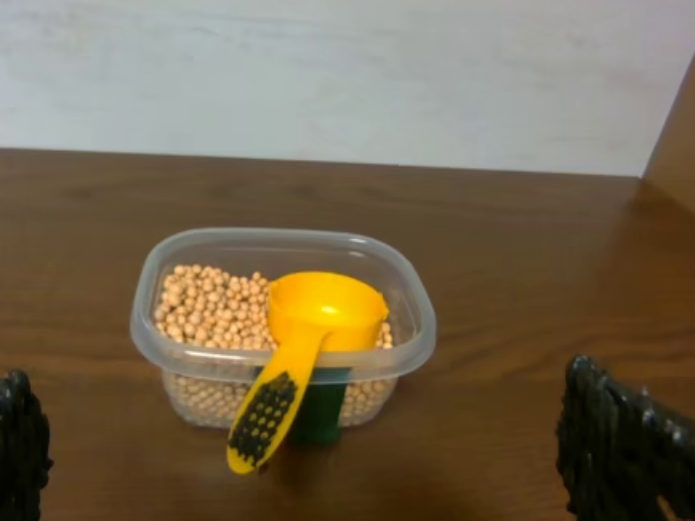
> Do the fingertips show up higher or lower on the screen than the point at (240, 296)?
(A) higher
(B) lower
(B)
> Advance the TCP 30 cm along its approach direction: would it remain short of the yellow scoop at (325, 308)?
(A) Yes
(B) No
(B)
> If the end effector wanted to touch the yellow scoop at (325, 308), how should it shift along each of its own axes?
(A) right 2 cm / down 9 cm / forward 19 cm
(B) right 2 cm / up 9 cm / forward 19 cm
(A)
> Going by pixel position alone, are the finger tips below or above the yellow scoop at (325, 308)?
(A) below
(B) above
(A)
